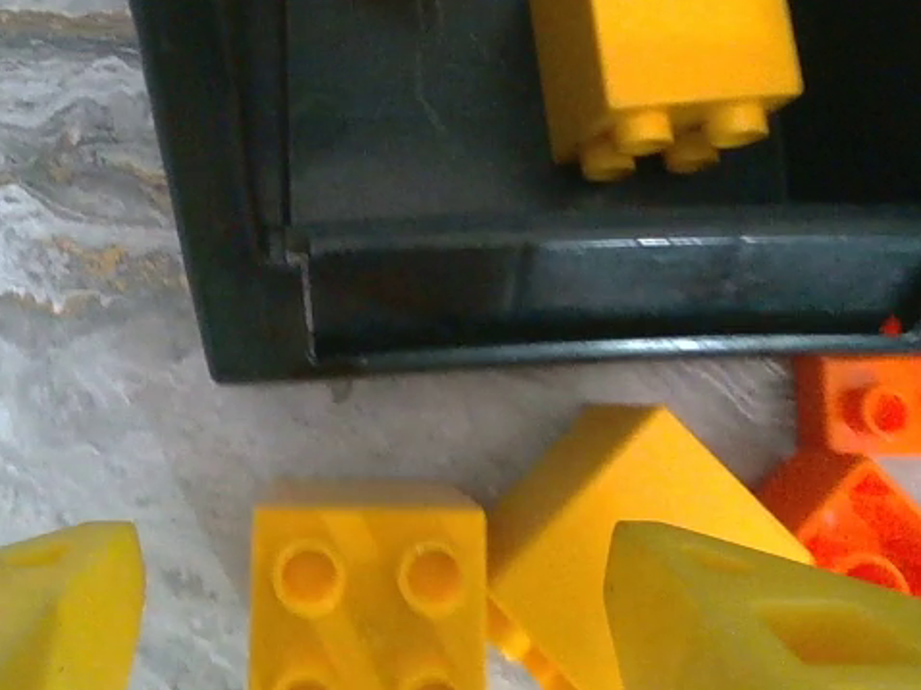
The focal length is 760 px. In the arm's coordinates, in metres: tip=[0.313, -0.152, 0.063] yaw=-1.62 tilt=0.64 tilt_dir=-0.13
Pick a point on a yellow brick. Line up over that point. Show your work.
Yellow brick: pixel (368, 569)
Going straight down, the gripper lands at: (371, 555)
Gap right in the image ≈ -0.001 m
Gap up in the image ≈ -0.002 m
Image right, in the arm's axes = (cos(yaw), sin(yaw)) = (cos(-1.62), sin(-1.62)) = (-0.049, -0.999)
Image up, in the arm's axes = (-sin(yaw), cos(yaw)) = (0.999, -0.049)
Move = gap right × image right + gap up × image up = -0.001 × (-0.049, -0.999) + (-0.002) × (0.999, -0.049) = (-0.002, 0.001) m
Target = tip + move = (0.313, -0.152) + (-0.002, 0.001) = (0.311, -0.151) m
Length of the move = √((-0.002)² + 0.001²) = 0.002 m
Lined up already (within 0.02 m)? 0.002 < 0.02, so yes
